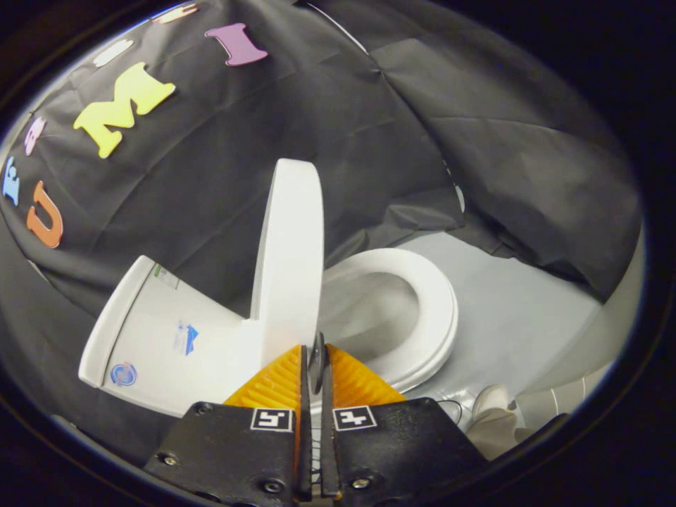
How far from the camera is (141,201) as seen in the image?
0.584 metres

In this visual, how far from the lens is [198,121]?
0.515 metres

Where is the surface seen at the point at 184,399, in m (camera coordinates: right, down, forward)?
(-0.273, 0.315, 0.254)

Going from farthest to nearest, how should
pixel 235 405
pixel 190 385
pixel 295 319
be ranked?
pixel 190 385 > pixel 295 319 > pixel 235 405

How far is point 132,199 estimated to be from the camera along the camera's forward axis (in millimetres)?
560

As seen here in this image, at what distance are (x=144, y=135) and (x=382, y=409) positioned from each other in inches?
36.47

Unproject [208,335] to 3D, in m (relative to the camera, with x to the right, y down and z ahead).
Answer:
(-0.286, 0.213, 0.416)

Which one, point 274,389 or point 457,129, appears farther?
point 457,129

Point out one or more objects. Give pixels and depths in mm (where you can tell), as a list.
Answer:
- light-coloured shoe [491, 399]
- lid [291, 253]: 132 mm
- open seat [429, 310]: 305 mm
- tank [165, 338]: 321 mm
- pale floor [524, 310]
- black cloth [348, 141]

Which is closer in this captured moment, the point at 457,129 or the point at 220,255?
the point at 457,129

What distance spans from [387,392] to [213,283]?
1.102 meters

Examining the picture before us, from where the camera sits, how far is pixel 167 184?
609mm

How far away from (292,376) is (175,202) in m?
0.863

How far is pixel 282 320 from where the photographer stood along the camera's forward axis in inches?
5.02

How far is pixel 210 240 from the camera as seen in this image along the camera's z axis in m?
0.837

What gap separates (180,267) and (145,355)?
2.330 ft

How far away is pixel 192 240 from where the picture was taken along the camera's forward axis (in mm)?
800

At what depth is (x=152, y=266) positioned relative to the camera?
408 mm
